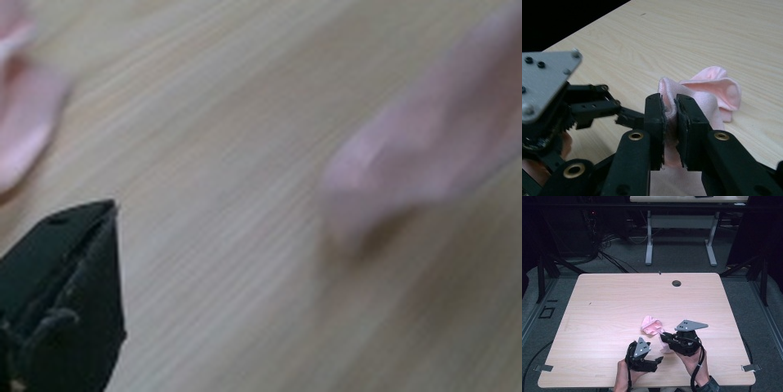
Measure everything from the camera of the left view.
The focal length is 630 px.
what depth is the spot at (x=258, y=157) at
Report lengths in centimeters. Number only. 18.6
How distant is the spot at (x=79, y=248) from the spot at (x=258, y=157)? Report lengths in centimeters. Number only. 10.7
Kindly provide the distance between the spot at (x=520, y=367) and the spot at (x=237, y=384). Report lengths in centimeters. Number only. 6.7
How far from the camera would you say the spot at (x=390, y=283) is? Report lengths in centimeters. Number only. 16.0
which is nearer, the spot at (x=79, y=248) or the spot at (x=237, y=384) spot at (x=79, y=248)
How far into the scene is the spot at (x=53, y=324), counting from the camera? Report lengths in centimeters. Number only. 7.1
